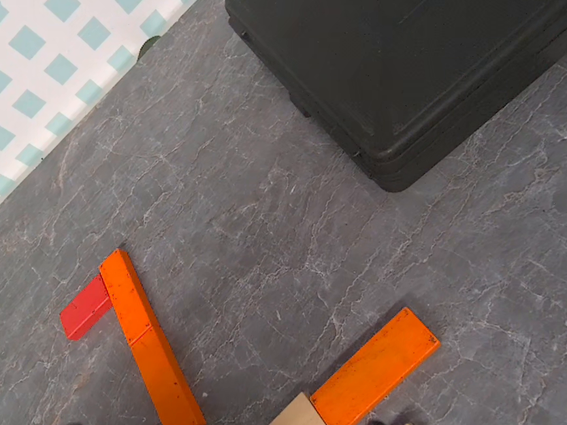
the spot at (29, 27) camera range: 479 millimetres
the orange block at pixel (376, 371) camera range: 301 millimetres
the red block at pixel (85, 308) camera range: 414 millimetres
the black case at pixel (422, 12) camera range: 319 millimetres
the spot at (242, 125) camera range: 430 millimetres
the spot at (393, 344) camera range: 303 millimetres
